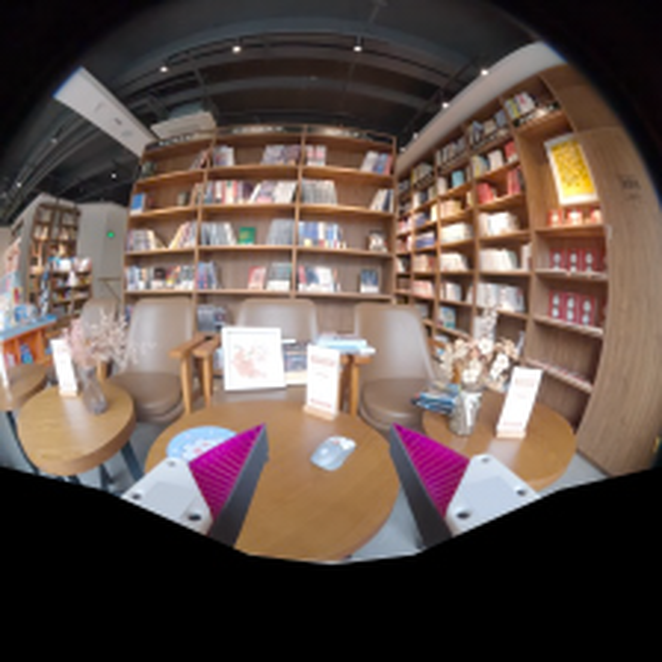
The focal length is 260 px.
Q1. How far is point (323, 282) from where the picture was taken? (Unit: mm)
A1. 2166 millimeters.

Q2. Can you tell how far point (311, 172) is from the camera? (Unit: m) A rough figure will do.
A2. 1.96 meters.

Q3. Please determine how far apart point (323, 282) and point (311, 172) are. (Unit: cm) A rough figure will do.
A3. 99 centimeters.

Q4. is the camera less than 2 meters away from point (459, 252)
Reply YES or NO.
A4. NO.

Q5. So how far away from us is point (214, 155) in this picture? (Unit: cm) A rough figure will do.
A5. 171 centimeters.

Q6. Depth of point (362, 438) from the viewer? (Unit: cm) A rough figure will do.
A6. 64 centimeters.

